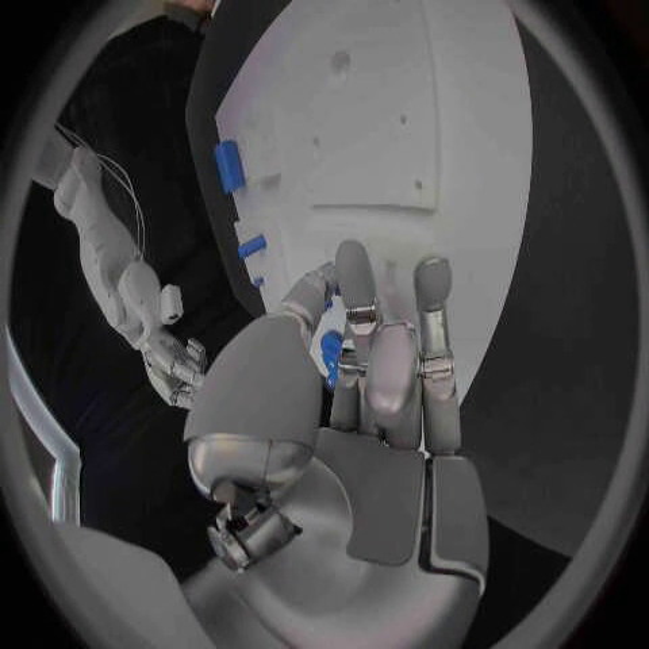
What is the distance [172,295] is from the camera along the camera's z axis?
9.45 inches

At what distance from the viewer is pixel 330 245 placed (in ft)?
0.484
